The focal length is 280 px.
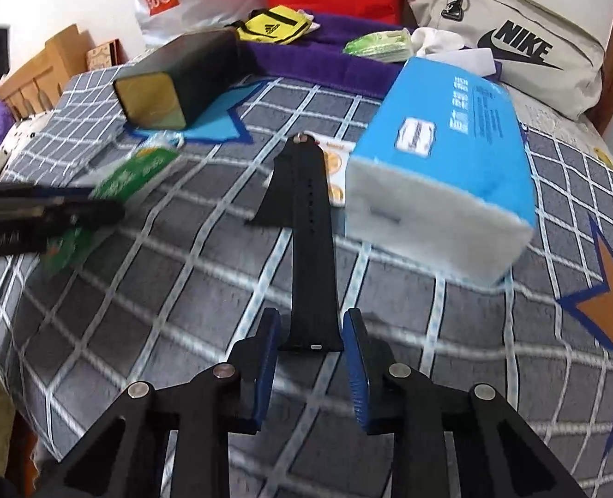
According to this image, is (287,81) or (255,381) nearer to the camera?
(255,381)

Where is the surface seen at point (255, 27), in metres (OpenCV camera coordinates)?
(-0.070, -0.295, 0.291)

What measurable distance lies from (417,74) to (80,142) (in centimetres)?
34.6

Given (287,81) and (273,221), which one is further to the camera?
(287,81)

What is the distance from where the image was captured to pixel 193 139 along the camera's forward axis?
0.21m

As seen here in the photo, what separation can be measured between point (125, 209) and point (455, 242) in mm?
193

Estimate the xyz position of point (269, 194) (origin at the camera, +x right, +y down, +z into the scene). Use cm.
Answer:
(-2.2, -3.3, 16.9)

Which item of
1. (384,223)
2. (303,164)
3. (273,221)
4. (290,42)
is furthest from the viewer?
(290,42)

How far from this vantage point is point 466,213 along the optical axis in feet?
0.33

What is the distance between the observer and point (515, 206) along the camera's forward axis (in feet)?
0.30

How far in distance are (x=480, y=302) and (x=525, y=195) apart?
0.193 ft

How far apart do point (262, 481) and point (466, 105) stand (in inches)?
8.14

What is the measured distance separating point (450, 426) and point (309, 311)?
8.0cm

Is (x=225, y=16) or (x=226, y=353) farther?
(x=225, y=16)

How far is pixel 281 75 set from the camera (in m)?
0.26

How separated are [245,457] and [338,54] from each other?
0.30m

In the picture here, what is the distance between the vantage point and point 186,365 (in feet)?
0.39

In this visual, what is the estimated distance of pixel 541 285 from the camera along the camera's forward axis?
0.13 m

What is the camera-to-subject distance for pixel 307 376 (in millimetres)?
115

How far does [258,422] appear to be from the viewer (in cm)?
6.3

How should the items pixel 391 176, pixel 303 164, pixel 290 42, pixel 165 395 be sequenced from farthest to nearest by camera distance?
pixel 290 42 → pixel 303 164 → pixel 391 176 → pixel 165 395

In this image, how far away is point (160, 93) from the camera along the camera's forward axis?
190 mm

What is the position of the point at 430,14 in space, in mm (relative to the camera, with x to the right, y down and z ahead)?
(190, -362, 293)
